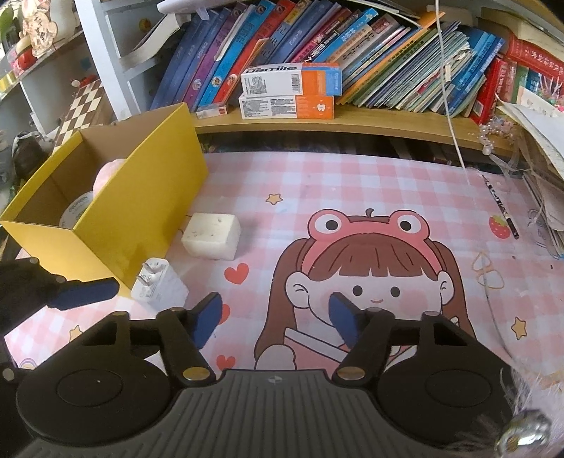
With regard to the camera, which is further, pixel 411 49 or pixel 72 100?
pixel 72 100

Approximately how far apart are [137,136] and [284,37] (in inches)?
10.55

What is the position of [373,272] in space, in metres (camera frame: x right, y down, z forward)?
(0.096, 0.036, 0.239)

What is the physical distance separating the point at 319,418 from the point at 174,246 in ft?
0.918

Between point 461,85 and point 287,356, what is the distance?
47.2 cm

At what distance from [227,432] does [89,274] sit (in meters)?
0.265

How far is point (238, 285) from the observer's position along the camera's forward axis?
0.819ft

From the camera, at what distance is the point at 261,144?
479 mm

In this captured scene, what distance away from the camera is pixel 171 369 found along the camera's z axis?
0.185 ft

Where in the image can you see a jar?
(76, 208)

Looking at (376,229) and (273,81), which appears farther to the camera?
(273,81)

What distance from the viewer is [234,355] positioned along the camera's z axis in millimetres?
205

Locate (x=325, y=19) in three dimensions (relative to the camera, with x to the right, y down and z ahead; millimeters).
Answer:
(75, -311, 279)

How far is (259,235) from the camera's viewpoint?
0.286 m

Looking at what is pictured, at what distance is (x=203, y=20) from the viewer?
31.1 cm

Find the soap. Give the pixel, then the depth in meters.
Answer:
(212, 235), 0.257 meters

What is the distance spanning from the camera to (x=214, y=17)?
306mm

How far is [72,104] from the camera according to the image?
1.313 feet

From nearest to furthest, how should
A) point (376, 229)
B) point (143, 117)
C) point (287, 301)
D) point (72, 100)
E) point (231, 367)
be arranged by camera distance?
point (231, 367), point (287, 301), point (376, 229), point (143, 117), point (72, 100)
